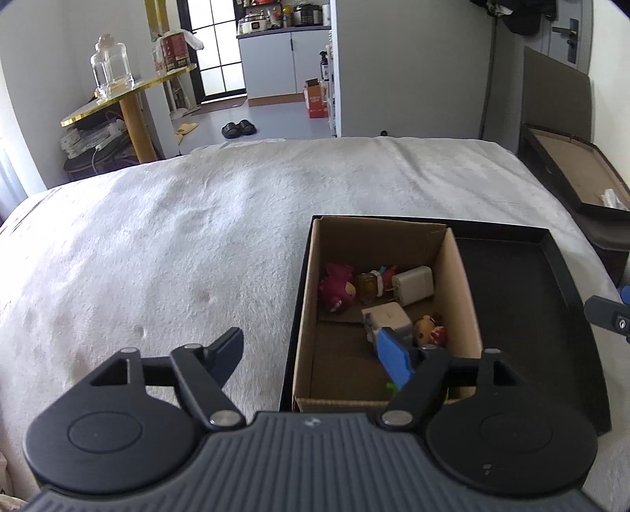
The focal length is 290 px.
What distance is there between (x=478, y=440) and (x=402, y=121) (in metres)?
1.772

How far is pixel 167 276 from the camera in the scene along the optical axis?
1.345ft

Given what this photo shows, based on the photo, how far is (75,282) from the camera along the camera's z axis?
0.422 meters

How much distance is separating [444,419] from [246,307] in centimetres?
32.5

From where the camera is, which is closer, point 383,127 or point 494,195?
point 494,195

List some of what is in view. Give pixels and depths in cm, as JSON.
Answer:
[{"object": "cardboard box", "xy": [311, 292], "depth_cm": 26.9}]

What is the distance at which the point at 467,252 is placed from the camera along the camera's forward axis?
0.397 m

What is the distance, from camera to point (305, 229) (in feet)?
1.532

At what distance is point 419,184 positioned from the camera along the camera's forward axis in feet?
1.822

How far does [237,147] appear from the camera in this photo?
2.421 feet

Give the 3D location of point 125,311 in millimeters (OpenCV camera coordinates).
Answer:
(-276, 74, 370)

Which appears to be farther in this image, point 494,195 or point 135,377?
point 494,195

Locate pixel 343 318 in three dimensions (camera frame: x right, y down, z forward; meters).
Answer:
(0.038, 0.064, 0.324)

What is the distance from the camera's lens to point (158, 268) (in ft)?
1.395

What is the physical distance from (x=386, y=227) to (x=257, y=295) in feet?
0.597

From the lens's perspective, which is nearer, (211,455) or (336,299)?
(211,455)

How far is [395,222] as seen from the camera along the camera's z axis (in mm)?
304

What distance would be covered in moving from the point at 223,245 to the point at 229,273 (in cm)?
6.9
